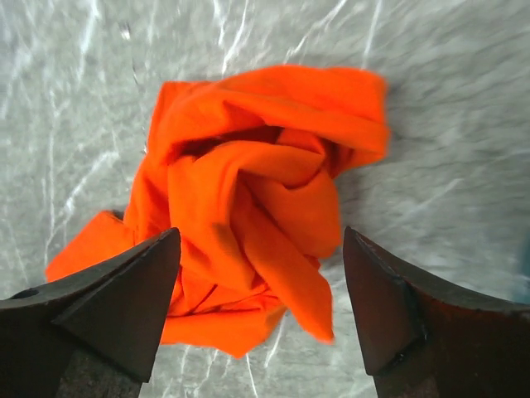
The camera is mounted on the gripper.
Please say distance from gripper finger tip until the orange cloth at (249, 148). No need to be exact. -> I estimate 0.05 m.
